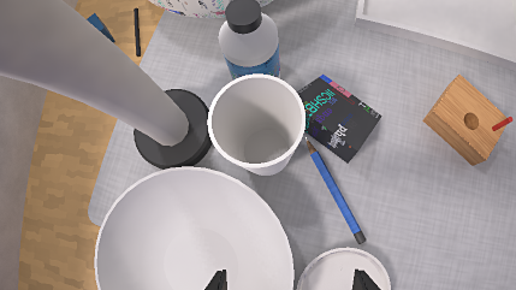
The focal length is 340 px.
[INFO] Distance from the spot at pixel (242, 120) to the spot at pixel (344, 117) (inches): 3.9
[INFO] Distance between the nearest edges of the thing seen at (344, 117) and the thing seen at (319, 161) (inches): 0.2
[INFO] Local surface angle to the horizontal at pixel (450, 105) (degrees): 0
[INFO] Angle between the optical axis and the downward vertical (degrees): 15
